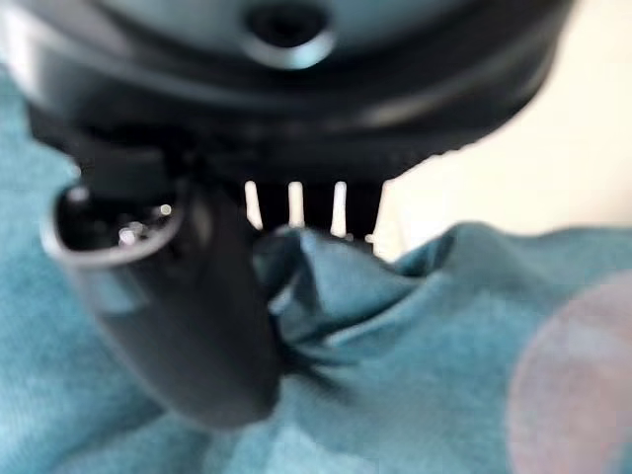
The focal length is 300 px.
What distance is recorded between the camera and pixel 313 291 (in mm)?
87

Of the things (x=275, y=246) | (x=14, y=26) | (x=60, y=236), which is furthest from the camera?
(x=275, y=246)

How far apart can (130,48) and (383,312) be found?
0.081 metres

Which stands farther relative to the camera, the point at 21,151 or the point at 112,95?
the point at 21,151

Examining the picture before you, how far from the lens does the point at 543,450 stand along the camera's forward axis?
8.1 cm

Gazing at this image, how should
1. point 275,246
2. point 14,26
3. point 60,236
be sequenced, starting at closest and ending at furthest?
point 14,26 < point 60,236 < point 275,246

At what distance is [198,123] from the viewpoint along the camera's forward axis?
5.4cm

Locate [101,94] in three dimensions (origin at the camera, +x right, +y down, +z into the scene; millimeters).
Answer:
(-36, -25, 49)

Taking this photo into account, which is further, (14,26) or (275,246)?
(275,246)

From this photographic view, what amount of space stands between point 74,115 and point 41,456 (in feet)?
0.324

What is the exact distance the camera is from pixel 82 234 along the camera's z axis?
0.209ft

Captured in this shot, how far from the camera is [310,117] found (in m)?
0.053

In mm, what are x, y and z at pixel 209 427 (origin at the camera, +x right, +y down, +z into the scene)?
(-31, 53, 87)

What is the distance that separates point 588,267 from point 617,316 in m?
0.016

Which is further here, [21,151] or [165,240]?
[21,151]

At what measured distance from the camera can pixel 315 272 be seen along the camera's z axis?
0.085 m

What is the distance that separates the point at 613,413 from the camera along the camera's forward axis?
80mm

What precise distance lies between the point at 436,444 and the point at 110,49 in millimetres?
115

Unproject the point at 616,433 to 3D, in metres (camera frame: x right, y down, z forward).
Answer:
(0.081, 0.050, 0.078)

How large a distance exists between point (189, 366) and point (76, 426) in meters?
0.052

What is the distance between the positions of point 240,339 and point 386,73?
0.215ft

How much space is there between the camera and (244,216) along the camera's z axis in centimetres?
8.4

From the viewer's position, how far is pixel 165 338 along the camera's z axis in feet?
0.216
